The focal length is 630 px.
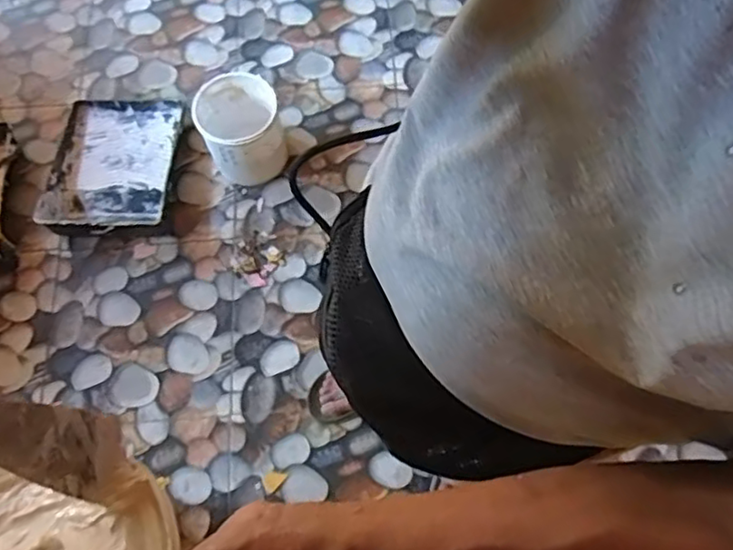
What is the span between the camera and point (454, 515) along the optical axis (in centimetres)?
31.2

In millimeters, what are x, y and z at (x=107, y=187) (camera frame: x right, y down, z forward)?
(-623, -211, 1529)

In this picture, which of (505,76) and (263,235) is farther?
(263,235)

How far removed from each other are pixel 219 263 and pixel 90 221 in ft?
1.112

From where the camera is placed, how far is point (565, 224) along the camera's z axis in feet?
0.919

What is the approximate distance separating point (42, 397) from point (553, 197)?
139.3 cm

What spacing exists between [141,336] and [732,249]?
53.71 inches

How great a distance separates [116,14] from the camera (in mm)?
1742

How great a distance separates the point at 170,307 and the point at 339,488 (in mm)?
556

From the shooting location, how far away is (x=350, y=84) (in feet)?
5.350

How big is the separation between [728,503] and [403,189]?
221mm

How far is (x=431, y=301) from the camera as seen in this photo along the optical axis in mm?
344

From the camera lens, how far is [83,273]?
1474 millimetres

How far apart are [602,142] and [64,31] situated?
1.843 m

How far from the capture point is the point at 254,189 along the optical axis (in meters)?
1.534

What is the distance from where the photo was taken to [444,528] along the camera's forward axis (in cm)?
30.4

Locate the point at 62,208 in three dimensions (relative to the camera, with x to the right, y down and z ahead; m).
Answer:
(-0.708, -0.155, 1.480)

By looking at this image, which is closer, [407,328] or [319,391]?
[407,328]

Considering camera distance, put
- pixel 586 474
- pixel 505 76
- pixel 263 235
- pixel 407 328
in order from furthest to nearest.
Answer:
pixel 263 235 → pixel 407 328 → pixel 586 474 → pixel 505 76

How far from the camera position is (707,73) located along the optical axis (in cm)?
20.9

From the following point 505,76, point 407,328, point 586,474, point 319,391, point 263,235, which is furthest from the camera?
point 263,235

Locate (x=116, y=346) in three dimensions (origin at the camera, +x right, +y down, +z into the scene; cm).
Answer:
(-55.5, 15.8, 141.1)

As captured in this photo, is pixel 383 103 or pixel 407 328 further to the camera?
pixel 383 103
